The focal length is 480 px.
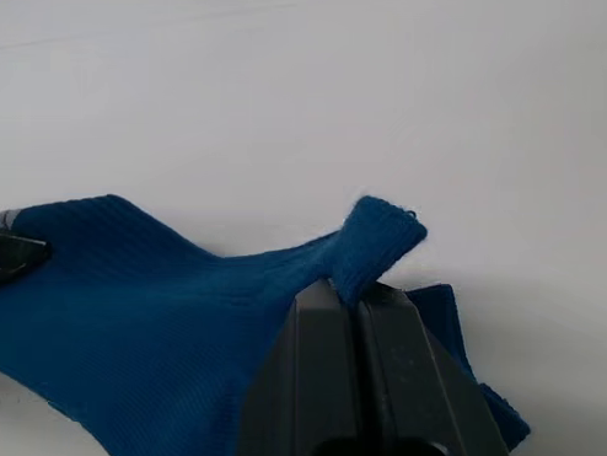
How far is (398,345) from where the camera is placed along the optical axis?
6.8 cm

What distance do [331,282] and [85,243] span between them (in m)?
0.137

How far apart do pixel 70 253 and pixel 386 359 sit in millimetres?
162

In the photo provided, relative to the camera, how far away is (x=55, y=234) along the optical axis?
0.189 meters

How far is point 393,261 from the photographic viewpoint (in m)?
0.086

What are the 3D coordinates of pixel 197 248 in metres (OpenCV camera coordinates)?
(-0.042, 0.008, 0.190)

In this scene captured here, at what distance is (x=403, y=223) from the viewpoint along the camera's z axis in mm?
88

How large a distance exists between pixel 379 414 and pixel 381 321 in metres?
0.016

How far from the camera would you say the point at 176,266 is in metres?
0.185

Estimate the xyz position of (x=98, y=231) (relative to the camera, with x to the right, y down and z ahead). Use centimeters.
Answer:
(-8.0, 0.2, 18.9)

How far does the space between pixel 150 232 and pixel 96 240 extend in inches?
0.84

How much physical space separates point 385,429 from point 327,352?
1.3 centimetres

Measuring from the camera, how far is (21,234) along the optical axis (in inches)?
7.40

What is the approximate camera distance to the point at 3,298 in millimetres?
187

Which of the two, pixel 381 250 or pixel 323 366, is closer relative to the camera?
pixel 323 366

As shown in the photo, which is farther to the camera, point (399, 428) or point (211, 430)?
point (211, 430)

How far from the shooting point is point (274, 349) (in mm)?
70

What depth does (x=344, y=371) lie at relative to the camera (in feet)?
0.209

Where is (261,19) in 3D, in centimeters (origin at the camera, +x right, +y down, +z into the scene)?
(-3.1, -15.1, 35.4)
